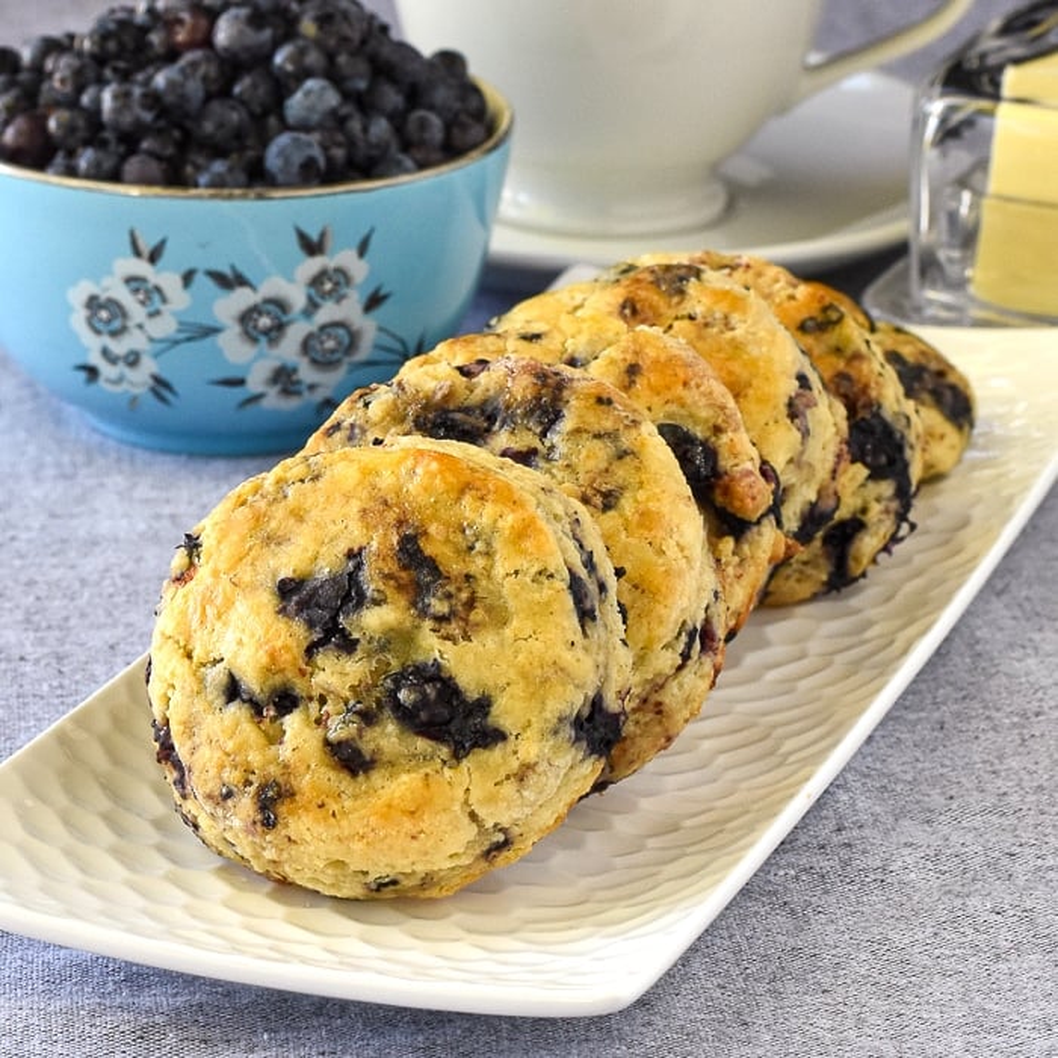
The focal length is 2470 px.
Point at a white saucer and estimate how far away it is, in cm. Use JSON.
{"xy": [782, 191], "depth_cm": 61.0}
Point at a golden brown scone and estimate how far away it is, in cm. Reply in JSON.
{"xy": [389, 670], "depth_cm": 35.5}
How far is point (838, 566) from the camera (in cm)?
42.8
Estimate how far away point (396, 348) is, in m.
0.495
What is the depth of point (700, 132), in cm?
56.6
